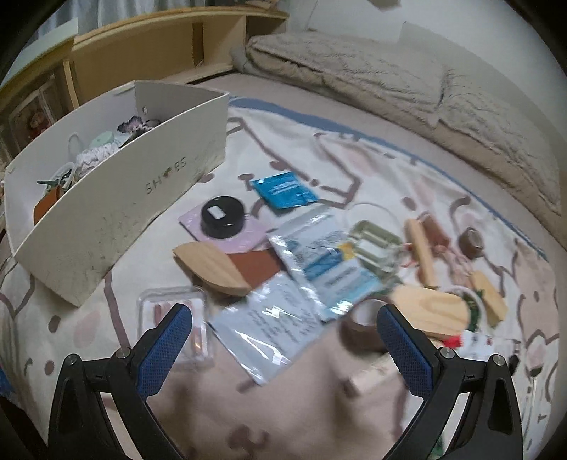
[request] How far away from the viewer does the surface at (369, 319) sit? (in millimeters)
[reply] About 158 mm.
[request] How much distance separates the camera from the surface at (162, 338)? (in millimeters)
[reply] About 73 mm.
[request] distance from the surface at (299, 145) to the surface at (162, 338)? (in millimeters)
[reply] About 339 mm.
[request] Compute the depth of the surface at (265, 138) in camera coordinates. (in millimeters)
[reply] About 343 mm.
[request] Which lies at the greater depth: the surface at (287, 331) or the surface at (239, 177)?
[reply] The surface at (239, 177).
